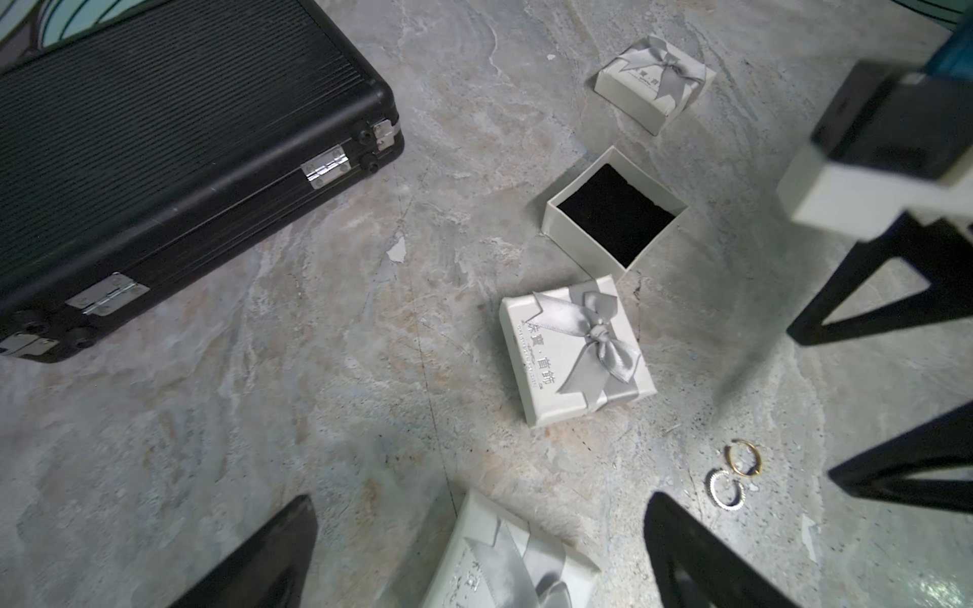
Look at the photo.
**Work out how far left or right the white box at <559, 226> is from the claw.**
right 59mm

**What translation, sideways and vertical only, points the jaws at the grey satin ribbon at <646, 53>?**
right 151mm / up 142mm

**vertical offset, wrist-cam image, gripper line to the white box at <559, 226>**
up 25mm

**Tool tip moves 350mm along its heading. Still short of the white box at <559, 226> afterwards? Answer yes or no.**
no

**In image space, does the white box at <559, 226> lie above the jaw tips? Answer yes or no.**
yes

